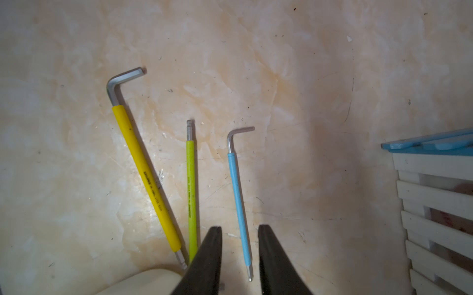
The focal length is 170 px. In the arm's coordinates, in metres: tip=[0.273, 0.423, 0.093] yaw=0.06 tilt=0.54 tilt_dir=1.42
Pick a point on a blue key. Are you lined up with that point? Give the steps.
Blue key: pixel (237, 191)
Going straight down, the gripper lands at: (229, 202)
Gap right in the image: about 0.008 m
Gap up in the image: about 0.013 m
Image right, in the arm's axes = (cos(yaw), sin(yaw)) = (cos(0.06), sin(0.06)) = (0.998, 0.060)
Image up, in the arm's axes = (-sin(yaw), cos(yaw)) = (-0.060, 0.998)
Move = gap right * image right + gap up * image up = 0.008 * (0.998, 0.060) + 0.013 * (-0.060, 0.998) = (0.007, 0.013) m
New position = tip + move = (0.273, 0.423) + (0.007, 0.013) = (0.280, 0.436) m
Length of the move = sqrt(0.007^2 + 0.013^2) = 0.015 m
Lined up (within 0.02 m)? 0.015 < 0.02, so yes
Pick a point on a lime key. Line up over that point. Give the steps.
Lime key: pixel (192, 191)
Going straight down, the gripper lands at: (229, 202)
Gap right in the image: about -0.036 m
Gap up in the image: about 0.012 m
Image right, in the arm's axes = (cos(yaw), sin(yaw)) = (cos(0.06), sin(0.06)) = (0.998, 0.060)
Image up, in the arm's axes = (-sin(yaw), cos(yaw)) = (-0.060, 0.998)
Move = gap right * image right + gap up * image up = -0.036 * (0.998, 0.060) + 0.012 * (-0.060, 0.998) = (-0.037, 0.010) m
New position = tip + move = (0.273, 0.423) + (-0.037, 0.010) = (0.236, 0.433) m
Length of the move = sqrt((-0.037)^2 + 0.010^2) = 0.038 m
Lined up to begin with (within 0.02 m)? 0.038 >= 0.02, so no
